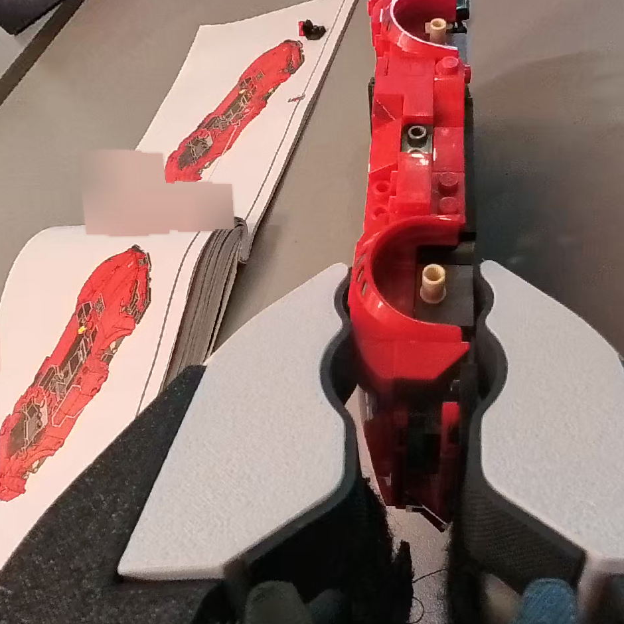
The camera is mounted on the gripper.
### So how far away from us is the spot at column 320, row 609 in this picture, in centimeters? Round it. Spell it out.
Fifteen centimetres.

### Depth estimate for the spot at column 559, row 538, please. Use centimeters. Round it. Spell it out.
Six centimetres.

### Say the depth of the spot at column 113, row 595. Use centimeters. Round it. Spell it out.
Seven centimetres.

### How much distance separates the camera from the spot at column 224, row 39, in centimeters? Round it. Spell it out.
Thirty-seven centimetres.

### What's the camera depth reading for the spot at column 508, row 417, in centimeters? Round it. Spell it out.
Eight centimetres.

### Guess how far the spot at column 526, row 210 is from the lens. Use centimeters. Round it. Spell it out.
Eighteen centimetres.

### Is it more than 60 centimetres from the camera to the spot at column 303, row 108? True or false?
False.

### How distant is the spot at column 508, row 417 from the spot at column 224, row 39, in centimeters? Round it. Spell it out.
Thirty-six centimetres.

